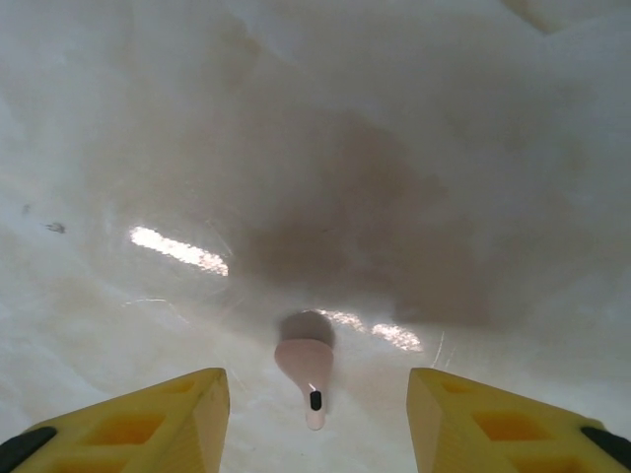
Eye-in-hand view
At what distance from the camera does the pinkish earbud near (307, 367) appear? It's roughly 10.7 cm from the lens.
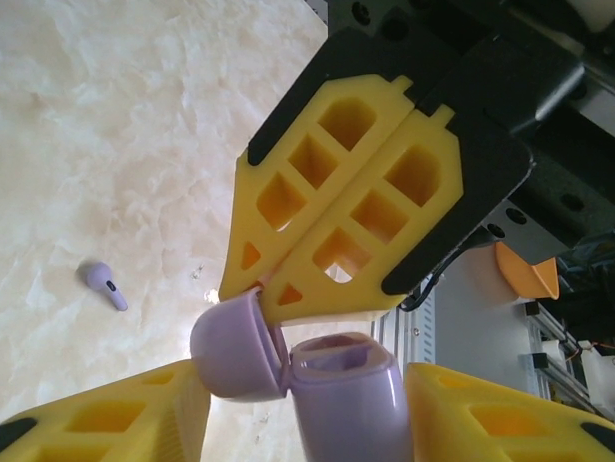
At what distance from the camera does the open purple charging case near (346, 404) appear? It's roughly 6.4 cm from the lens.
